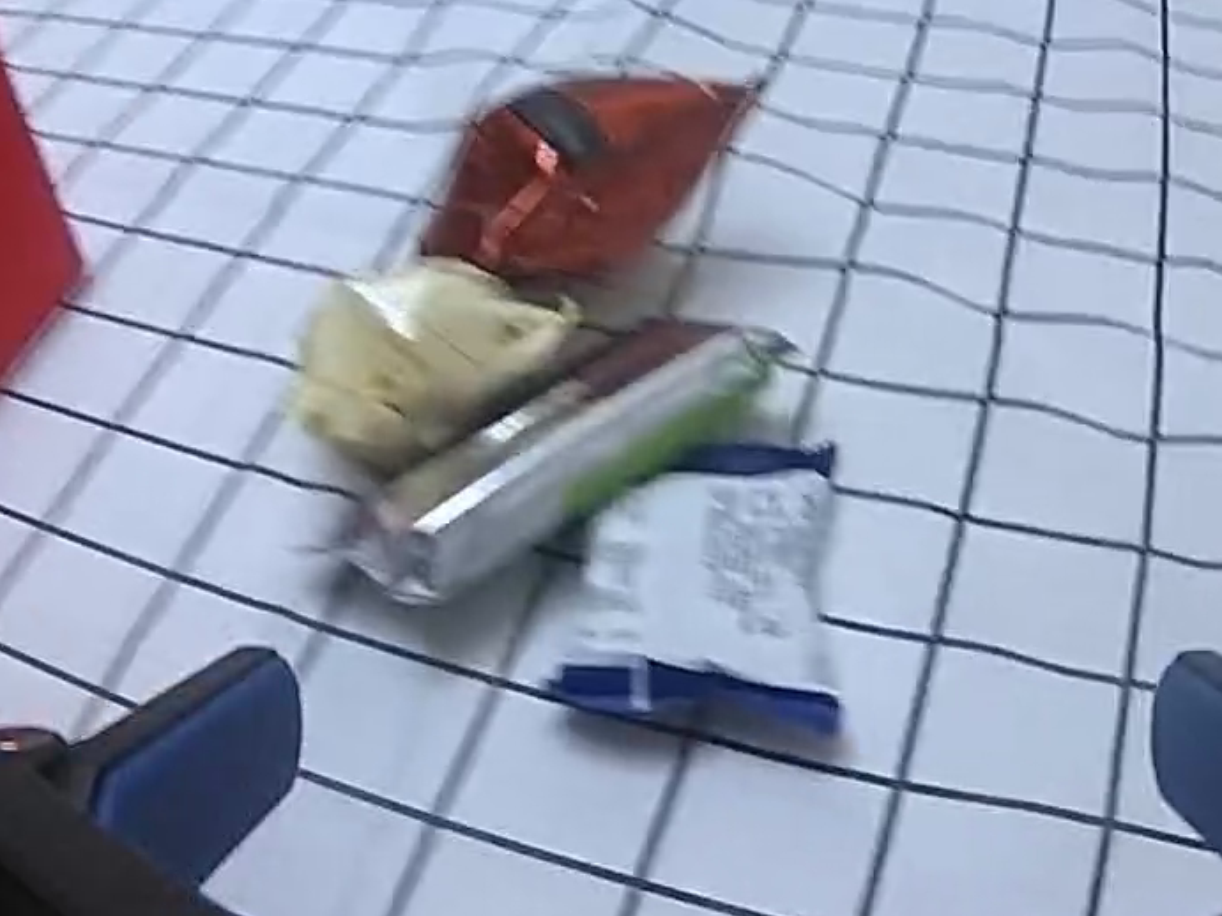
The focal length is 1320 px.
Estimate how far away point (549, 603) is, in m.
0.31
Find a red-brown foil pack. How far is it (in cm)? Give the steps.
Location: (568, 177)
Endpoints: (589, 78), (589, 274)
Span in the image = 274 - 78 = 196 px
Actual span: about 5.3 cm
Depth = focal length * actual span / span in the image = 1320 * 5.3 / 196 = 35.7 cm
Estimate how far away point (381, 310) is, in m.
0.31
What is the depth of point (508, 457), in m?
0.30
